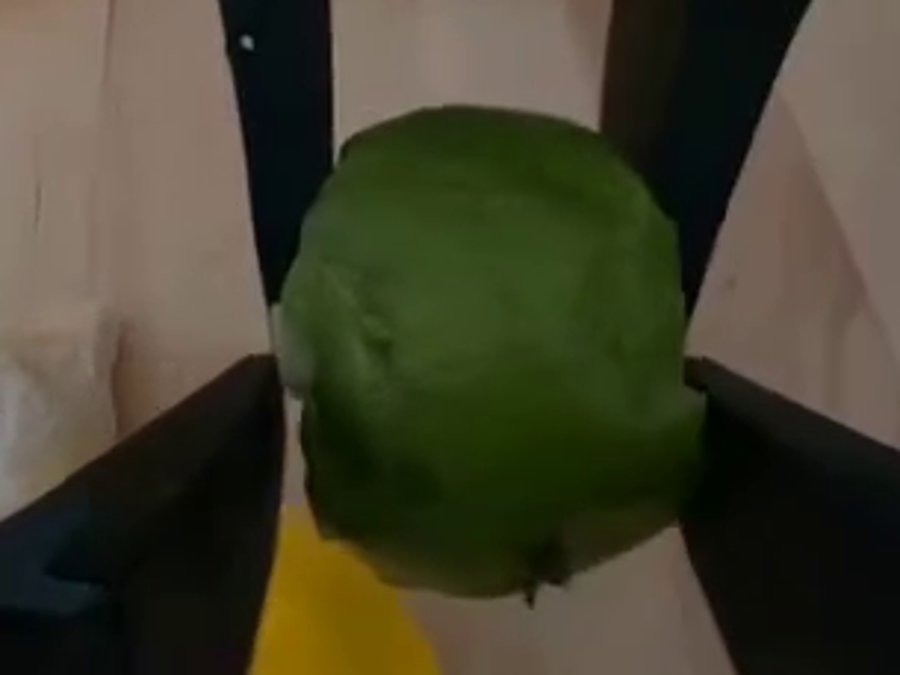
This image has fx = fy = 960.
Query: Edge to edge, how wide is the green oval fruit seen at (485,302)?
(1) 38 millimeters
(2) 65 millimeters
Result: (1)
